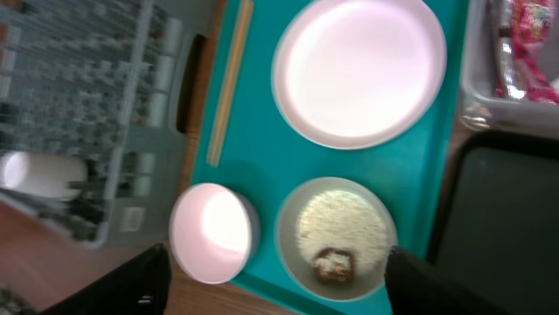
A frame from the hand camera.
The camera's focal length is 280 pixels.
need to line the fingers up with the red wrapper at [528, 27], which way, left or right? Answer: right
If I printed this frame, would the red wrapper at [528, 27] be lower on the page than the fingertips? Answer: no
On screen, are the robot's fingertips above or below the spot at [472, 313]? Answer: above
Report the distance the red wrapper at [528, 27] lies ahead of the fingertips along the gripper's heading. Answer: 202 millimeters
